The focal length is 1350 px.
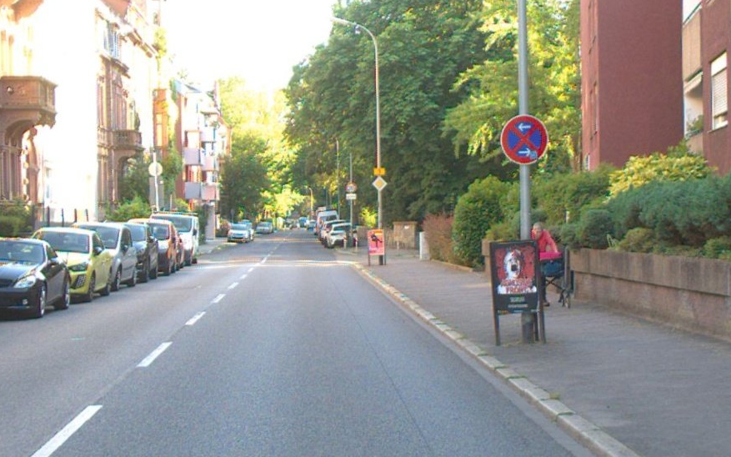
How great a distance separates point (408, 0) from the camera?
74.6m

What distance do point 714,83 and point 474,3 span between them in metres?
43.6

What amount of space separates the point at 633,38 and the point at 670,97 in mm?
1960

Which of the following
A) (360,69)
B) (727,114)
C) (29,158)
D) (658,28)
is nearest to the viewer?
(727,114)

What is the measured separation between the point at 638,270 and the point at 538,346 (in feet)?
15.0

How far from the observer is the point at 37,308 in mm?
22870

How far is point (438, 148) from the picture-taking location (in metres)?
72.0

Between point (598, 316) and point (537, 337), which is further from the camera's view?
point (598, 316)

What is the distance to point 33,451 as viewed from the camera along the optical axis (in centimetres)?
909

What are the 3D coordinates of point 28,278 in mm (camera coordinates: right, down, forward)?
(-5791, 825, 23016)

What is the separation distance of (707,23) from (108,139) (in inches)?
1750

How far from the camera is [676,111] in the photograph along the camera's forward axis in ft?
130

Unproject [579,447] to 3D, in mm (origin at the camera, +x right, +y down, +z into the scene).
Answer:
(1515, 1478, 9600)

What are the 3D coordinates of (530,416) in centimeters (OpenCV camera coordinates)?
(135, 146, 1103)

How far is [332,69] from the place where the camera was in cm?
7476

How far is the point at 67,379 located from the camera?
13483 millimetres

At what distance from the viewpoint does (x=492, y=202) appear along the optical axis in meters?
40.1

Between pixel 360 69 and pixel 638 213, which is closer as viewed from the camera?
pixel 638 213

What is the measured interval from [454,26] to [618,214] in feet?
166

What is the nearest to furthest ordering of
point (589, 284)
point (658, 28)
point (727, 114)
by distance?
1. point (589, 284)
2. point (727, 114)
3. point (658, 28)

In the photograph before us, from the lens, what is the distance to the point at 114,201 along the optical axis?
230 ft

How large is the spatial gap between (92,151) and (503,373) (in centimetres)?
4905
